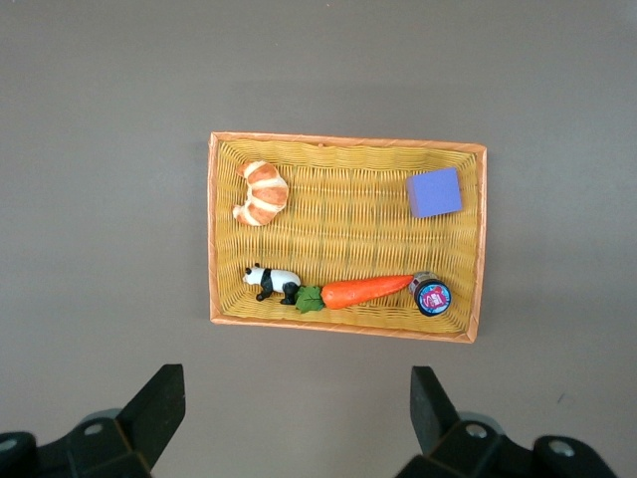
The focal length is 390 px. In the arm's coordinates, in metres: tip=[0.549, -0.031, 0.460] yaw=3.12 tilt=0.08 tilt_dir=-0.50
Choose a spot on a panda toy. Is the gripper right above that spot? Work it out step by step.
Panda toy: pixel (273, 279)
Spot straight below the gripper: (336, 267)
Error right in the picture ≈ -0.099 m
Error up in the picture ≈ -0.015 m
Picture right, in the arm's axes = (cos(yaw), sin(yaw)) = (cos(3.12), sin(3.12)) = (-1.000, 0.022)
Picture up, in the arm's axes = (-sin(yaw), cos(yaw)) = (-0.022, -1.000)
Move = error right × picture right + error up × picture up = -0.099 × (-1.000, 0.022) + (-0.015) × (-0.022, -1.000) = (0.099, 0.013) m
New position = tip + move = (0.549, -0.031) + (0.099, 0.013) = (0.648, -0.018) m
Length of the move = √(0.099² + 0.013²) = 0.100 m
Lined up (within 0.02 m)? 0.100 ≥ 0.02, so no
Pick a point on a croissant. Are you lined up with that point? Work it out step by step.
Croissant: pixel (266, 199)
Spot straight below the gripper: (336, 267)
Error right in the picture ≈ -0.101 m
Error up in the picture ≈ 0.108 m
Picture right, in the arm's axes = (cos(yaw), sin(yaw)) = (cos(3.12), sin(3.12)) = (-1.000, 0.022)
Picture up, in the arm's axes = (-sin(yaw), cos(yaw)) = (-0.022, -1.000)
Move = error right × picture right + error up × picture up = -0.101 × (-1.000, 0.022) + 0.108 × (-0.022, -1.000) = (0.099, -0.110) m
New position = tip + move = (0.549, -0.031) + (0.099, -0.110) = (0.648, -0.141) m
Length of the move = √(0.099² + (-0.110)²) = 0.148 m
Lined up (within 0.02 m)? 0.148 ≥ 0.02, so no
